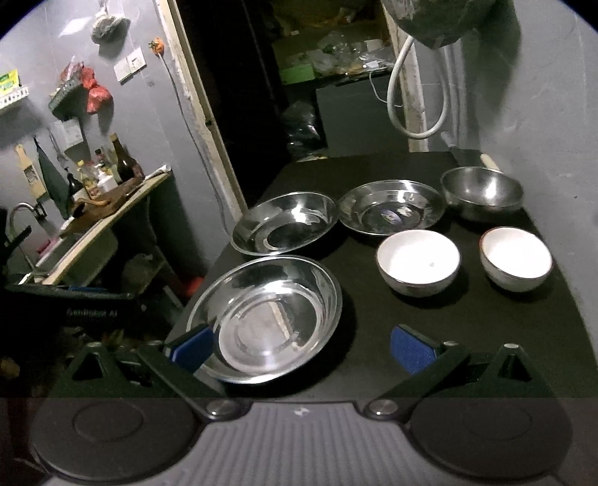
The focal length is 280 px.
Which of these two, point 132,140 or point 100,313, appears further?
point 132,140

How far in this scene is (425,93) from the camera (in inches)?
25.95

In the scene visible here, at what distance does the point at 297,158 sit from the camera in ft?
5.795

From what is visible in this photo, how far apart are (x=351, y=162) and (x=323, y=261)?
0.333 meters

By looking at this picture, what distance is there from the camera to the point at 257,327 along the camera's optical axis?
0.285m

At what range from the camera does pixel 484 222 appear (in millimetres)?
302

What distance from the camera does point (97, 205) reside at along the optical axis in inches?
33.51

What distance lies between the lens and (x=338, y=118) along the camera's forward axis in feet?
3.692

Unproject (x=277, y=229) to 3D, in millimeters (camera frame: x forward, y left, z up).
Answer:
(443, 44, 49)

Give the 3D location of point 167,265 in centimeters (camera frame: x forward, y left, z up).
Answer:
(124.4, 67.0, -2.7)

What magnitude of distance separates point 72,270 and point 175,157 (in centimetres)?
60.8

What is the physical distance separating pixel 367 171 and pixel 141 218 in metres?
1.007

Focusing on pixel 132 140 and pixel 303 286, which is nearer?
pixel 303 286

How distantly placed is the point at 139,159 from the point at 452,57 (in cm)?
125.0

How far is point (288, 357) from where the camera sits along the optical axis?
0.811 feet

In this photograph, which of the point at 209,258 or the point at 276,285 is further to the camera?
the point at 209,258

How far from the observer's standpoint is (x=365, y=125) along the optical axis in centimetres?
111.5

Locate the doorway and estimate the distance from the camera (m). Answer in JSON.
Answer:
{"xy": [239, 94], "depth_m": 1.147}
